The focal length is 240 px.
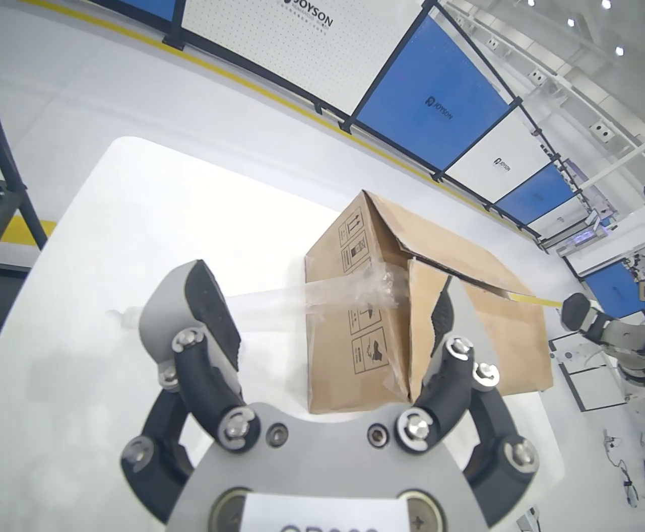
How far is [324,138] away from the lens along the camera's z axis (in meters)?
2.02

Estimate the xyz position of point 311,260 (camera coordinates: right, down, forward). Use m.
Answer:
(-0.025, -0.009, 0.380)

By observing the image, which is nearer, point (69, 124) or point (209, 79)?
point (69, 124)

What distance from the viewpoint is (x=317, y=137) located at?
1.96 metres

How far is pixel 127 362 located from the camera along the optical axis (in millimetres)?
224

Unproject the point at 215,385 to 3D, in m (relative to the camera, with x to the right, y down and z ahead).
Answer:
(-0.034, 0.037, 0.072)

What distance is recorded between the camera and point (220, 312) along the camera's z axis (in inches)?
4.15

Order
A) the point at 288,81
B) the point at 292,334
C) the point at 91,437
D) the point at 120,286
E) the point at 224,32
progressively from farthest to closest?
the point at 288,81 → the point at 224,32 → the point at 292,334 → the point at 120,286 → the point at 91,437

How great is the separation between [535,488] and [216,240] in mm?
775

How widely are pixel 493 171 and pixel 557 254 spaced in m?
2.80

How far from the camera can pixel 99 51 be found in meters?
1.19

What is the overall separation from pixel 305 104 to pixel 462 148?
5.885 ft

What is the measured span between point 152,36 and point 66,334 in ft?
7.56

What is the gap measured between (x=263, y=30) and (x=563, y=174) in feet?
12.74

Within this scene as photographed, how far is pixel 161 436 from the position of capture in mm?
69

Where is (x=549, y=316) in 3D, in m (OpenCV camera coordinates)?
(2.581, 0.585, 2.679)

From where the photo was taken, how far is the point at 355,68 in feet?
6.18

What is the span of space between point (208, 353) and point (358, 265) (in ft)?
0.67

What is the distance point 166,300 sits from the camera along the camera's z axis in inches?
3.46

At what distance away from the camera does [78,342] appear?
0.692ft

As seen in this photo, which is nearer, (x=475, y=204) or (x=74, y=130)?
(x=74, y=130)

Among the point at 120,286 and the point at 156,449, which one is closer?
the point at 156,449

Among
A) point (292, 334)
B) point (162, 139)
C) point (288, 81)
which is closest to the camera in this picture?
point (292, 334)
